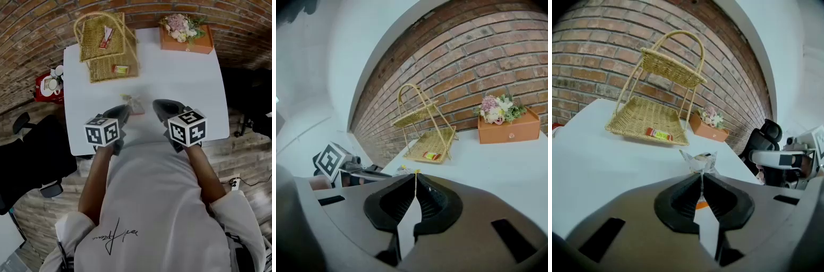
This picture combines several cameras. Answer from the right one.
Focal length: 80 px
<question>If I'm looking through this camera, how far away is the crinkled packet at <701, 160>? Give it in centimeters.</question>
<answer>about 11.4 cm</answer>
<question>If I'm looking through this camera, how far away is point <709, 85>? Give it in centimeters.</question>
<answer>about 42.0 cm</answer>
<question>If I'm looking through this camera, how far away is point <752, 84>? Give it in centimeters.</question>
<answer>about 48.5 cm</answer>
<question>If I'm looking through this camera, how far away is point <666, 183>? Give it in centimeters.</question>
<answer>about 7.4 cm</answer>
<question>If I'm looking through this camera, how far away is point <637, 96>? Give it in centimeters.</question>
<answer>about 31.7 cm</answer>
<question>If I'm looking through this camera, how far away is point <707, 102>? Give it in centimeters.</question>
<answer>about 49.2 cm</answer>
